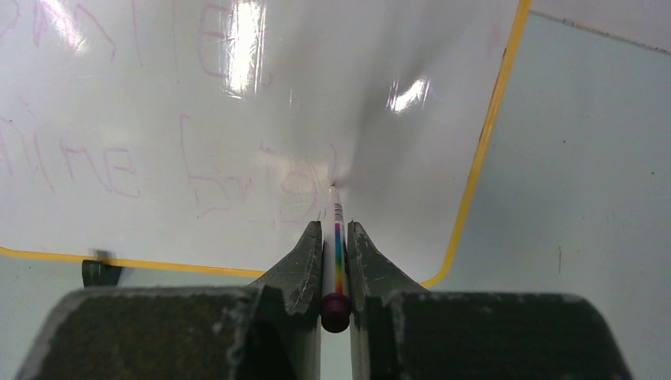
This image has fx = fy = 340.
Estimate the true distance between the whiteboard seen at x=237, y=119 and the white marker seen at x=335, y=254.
about 5.2 inches

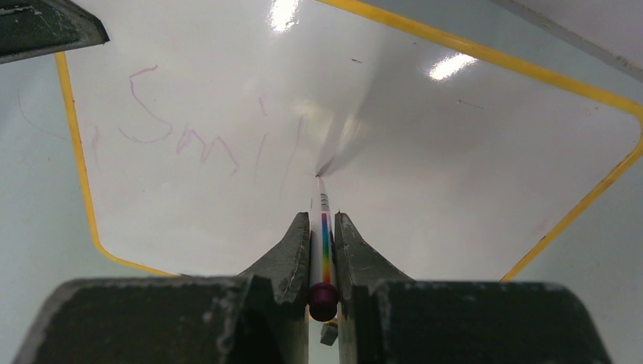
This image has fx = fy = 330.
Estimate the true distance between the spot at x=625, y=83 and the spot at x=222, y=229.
about 20.9 inches

